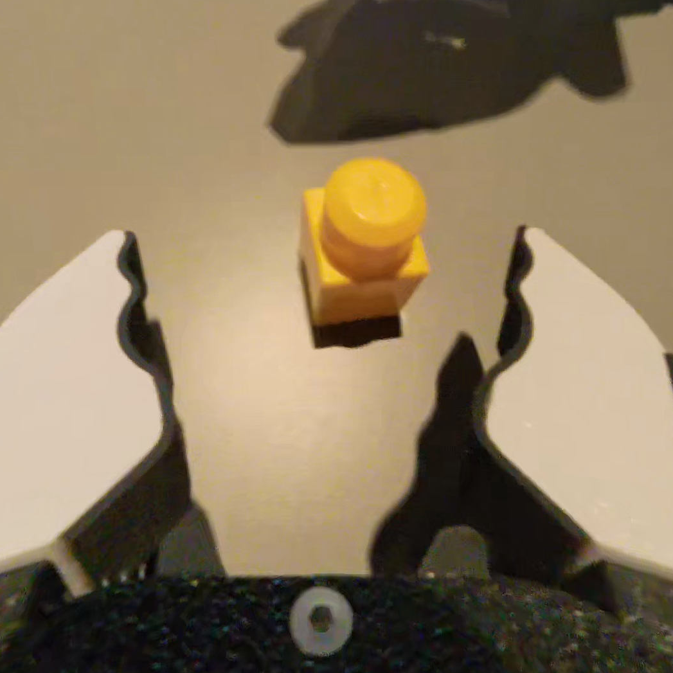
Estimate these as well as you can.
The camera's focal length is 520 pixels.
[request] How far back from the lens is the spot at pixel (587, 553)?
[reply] 65 mm
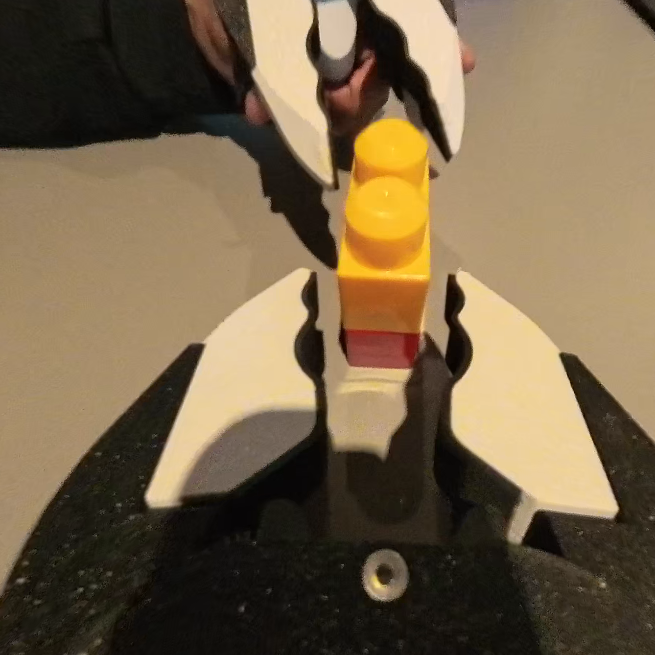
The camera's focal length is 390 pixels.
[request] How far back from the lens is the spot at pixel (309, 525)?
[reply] 167 mm
